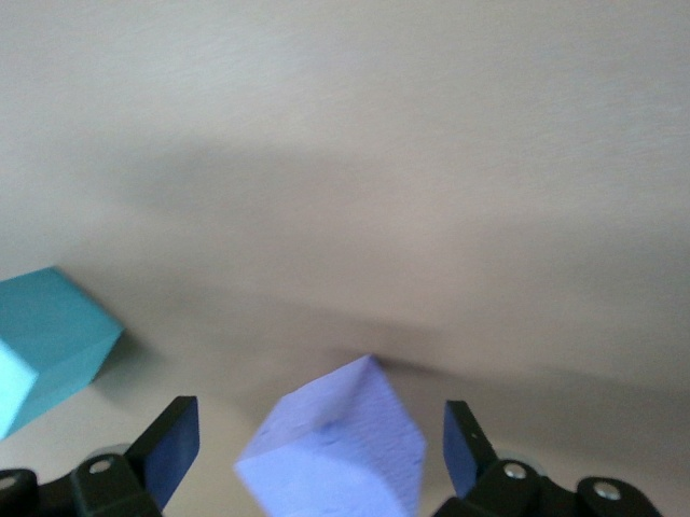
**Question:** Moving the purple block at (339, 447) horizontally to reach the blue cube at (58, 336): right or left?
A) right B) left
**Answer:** B

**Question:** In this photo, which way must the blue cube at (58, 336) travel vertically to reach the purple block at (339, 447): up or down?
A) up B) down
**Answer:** B

